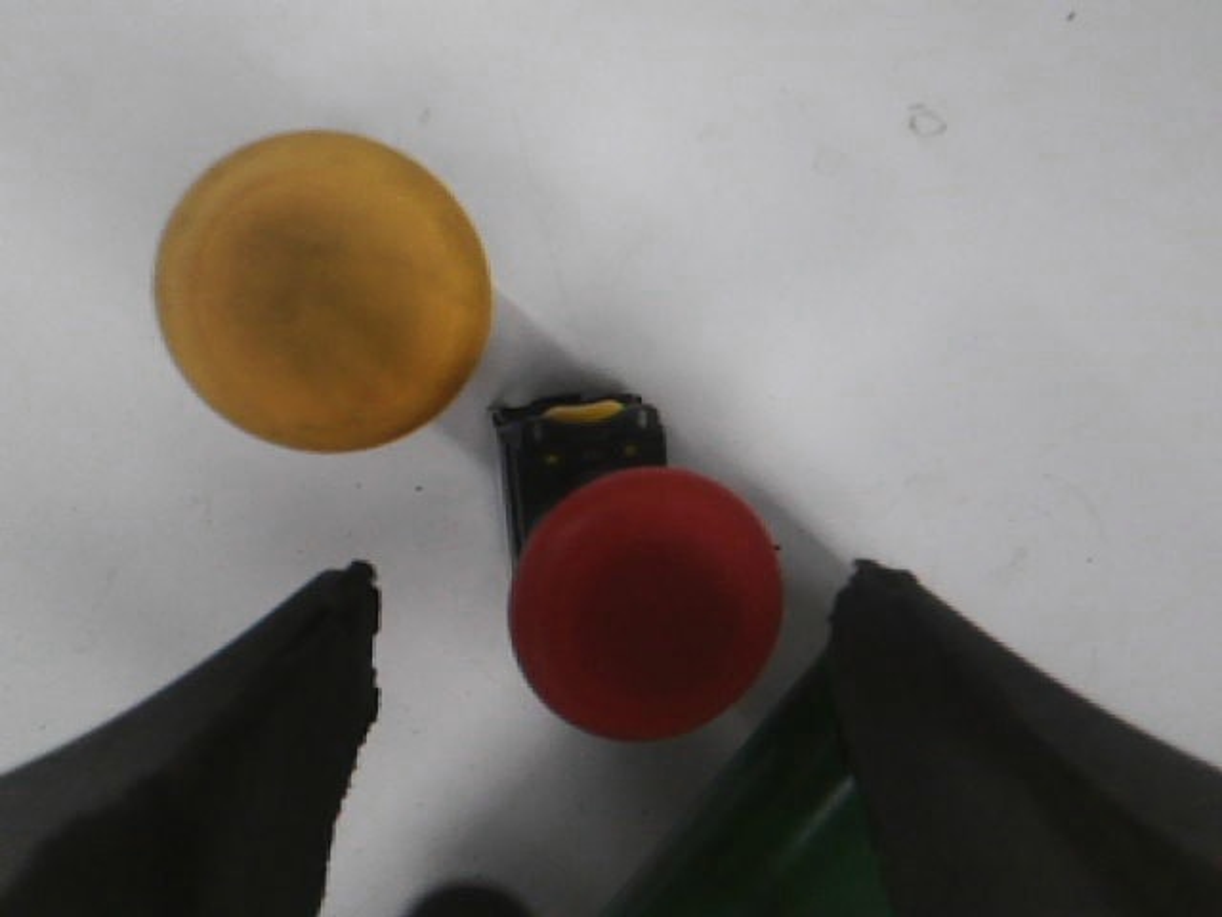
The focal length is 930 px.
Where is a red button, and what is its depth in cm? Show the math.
Position in the image: (646, 583)
Endpoints: (510, 603), (781, 603)
Size in the image = 781 - 510 = 271 px
True size: about 3.8 cm
Distance = focal length * true size / size in the image = 930 * 3.8 / 271 = 13.0 cm
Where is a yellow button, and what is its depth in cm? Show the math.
Position in the image: (325, 285)
Endpoints: (205, 172), (440, 407)
Size in the image = sqrt((440 - 205)^2 + (407 - 172)^2) = 332 px
True size: about 3.8 cm
Distance = focal length * true size / size in the image = 930 * 3.8 / 332 = 10.6 cm
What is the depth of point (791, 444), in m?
0.211
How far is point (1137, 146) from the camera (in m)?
0.217
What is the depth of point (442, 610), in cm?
20.1
